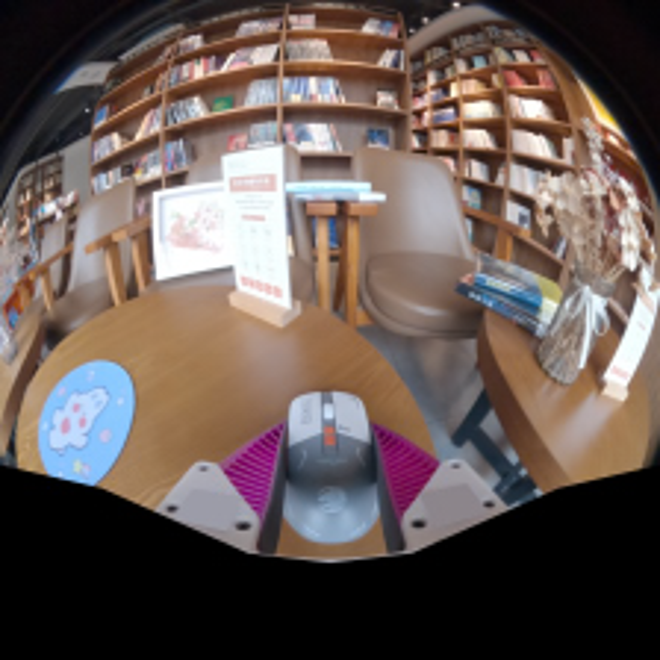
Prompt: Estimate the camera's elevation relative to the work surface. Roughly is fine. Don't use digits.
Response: nineteen centimetres

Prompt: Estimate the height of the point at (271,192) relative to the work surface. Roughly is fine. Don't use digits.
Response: sixteen centimetres

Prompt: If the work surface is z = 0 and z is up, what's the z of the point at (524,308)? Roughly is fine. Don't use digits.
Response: two centimetres

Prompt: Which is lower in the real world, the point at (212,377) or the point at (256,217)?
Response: the point at (212,377)

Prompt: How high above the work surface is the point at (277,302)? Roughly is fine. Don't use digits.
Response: two centimetres

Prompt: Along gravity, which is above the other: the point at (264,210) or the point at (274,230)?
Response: the point at (264,210)

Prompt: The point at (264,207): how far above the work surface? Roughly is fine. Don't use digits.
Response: fourteen centimetres

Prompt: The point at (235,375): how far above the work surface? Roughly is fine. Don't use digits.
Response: zero centimetres

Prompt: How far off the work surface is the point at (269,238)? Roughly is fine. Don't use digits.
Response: eleven centimetres

